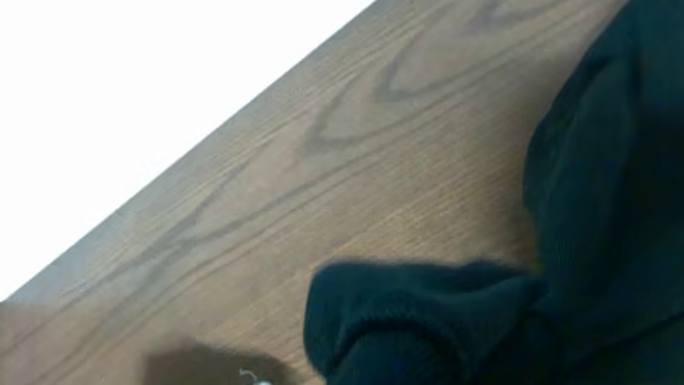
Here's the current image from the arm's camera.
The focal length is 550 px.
<question>Which lies at the greater depth: the spot at (535,43) or the spot at (106,373)? Return JSON.</question>
<answer>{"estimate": "spot at (106,373)"}</answer>
<question>I need the depth offset of the spot at (290,184) relative to the spot at (575,45), please. Give it in cm. Return JSON.</question>
<answer>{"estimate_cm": 13.5}</answer>
<question>How far is the spot at (164,46) from me, looking through this camera (cm)? Return JSON.</question>
<answer>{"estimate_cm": 53.4}</answer>
<question>Depth to the spot at (63,145), please. Give it in cm. Return JSON.</question>
<answer>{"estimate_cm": 60.1}</answer>
<question>Guess how far the spot at (271,360) is from the lens. Give it in cm. Return JSON.</question>
<answer>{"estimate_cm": 51.2}</answer>
